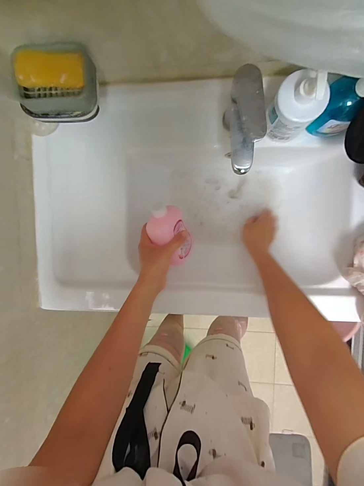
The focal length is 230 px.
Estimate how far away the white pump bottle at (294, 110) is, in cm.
38.6
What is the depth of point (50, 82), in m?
0.346
